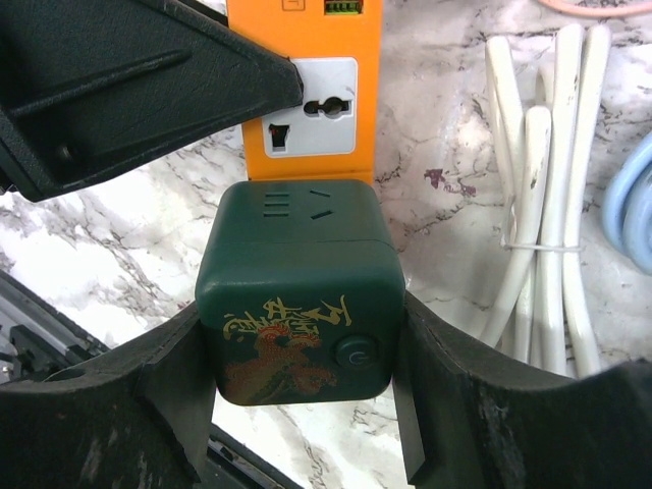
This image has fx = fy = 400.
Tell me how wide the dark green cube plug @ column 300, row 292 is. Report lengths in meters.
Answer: 0.054 meters
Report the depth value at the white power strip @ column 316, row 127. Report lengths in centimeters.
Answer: 14.4 centimeters
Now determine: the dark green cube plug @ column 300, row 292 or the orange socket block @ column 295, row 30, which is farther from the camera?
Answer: The orange socket block
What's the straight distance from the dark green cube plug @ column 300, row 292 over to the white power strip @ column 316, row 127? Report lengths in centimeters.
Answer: 6.8 centimeters
